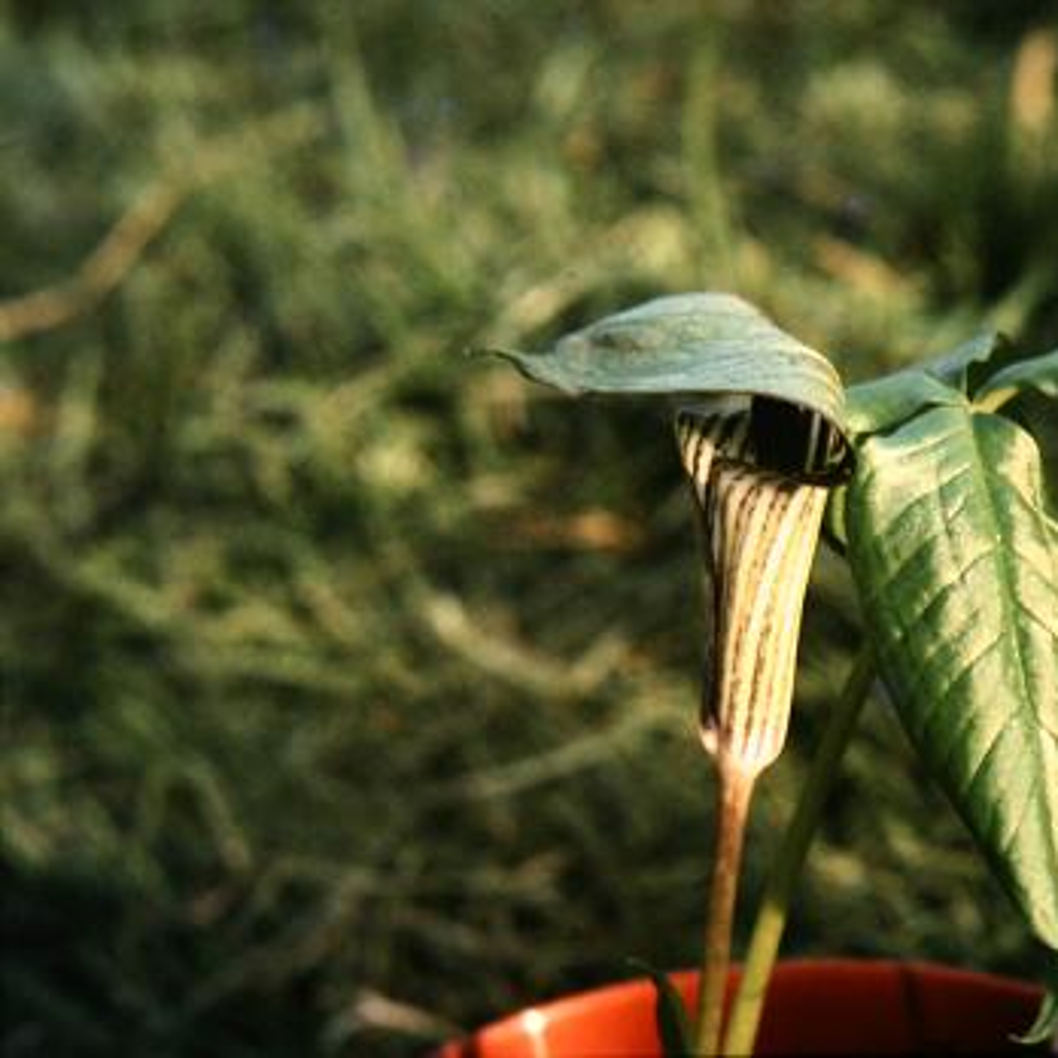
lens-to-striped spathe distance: 0.473 m.
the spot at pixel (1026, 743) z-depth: 0.439 m.
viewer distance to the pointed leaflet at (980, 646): 0.444 m.
